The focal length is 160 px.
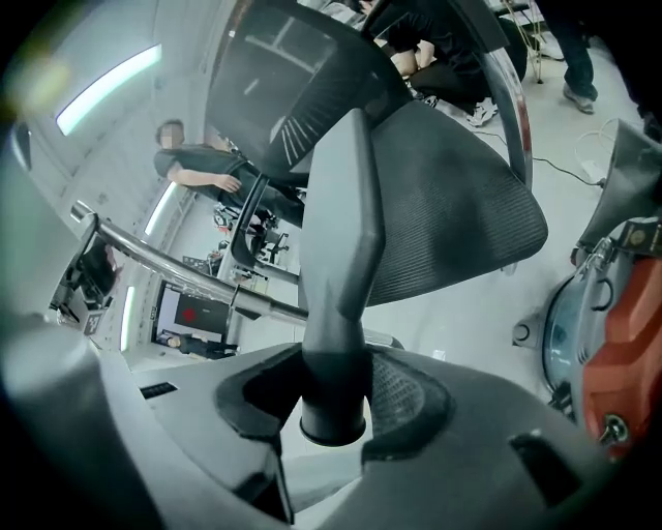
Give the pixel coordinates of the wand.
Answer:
(170, 268)

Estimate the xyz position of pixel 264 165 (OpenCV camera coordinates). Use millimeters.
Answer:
(-237, -342, 442)

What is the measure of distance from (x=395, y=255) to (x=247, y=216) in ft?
1.361

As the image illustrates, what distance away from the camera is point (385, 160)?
284 millimetres

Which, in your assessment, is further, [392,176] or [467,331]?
[467,331]

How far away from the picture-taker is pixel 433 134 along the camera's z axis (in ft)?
0.647

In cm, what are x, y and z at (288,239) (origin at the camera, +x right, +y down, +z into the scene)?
(-80.3, -47.5, 257.5)

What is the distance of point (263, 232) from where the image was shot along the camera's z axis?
2183mm

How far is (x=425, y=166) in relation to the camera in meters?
0.208

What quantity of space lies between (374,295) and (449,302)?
43.7cm

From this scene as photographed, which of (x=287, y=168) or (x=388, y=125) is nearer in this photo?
(x=388, y=125)

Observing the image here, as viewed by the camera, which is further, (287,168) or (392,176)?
(287,168)

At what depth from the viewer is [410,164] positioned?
232 mm

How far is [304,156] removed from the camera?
16.71 inches

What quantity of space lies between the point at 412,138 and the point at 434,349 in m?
0.628

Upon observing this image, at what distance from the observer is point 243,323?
376.8 centimetres

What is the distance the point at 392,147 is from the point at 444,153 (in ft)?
0.423

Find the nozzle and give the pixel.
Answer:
(343, 238)

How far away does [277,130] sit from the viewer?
36.3cm
